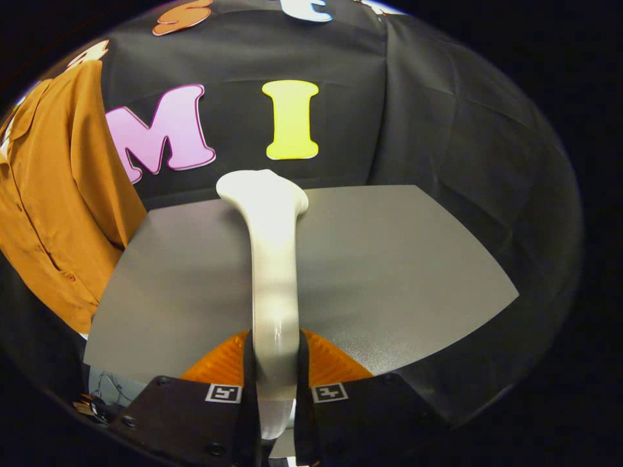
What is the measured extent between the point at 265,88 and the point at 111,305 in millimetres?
650

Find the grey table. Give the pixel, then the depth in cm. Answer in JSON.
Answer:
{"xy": [410, 272], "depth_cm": 21.3}

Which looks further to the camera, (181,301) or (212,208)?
(212,208)

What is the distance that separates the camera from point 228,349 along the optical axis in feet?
0.317

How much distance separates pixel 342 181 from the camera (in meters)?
0.755

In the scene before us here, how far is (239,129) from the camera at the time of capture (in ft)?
1.702

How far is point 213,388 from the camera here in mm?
55

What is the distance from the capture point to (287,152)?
616mm

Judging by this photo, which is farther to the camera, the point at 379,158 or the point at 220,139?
the point at 379,158

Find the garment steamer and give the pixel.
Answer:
[272,259]

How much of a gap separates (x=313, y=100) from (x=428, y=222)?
0.510 metres

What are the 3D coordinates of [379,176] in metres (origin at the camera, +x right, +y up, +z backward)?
(0.261, 0.247, -0.750)

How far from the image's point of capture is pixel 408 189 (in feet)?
1.225

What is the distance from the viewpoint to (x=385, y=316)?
171 mm

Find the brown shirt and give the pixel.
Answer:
(53, 194)

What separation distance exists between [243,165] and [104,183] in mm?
473

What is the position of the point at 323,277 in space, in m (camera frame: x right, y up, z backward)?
(0.013, -0.050, -0.210)

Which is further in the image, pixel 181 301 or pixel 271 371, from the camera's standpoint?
pixel 181 301

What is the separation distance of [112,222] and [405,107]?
829 mm

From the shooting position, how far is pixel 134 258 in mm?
206
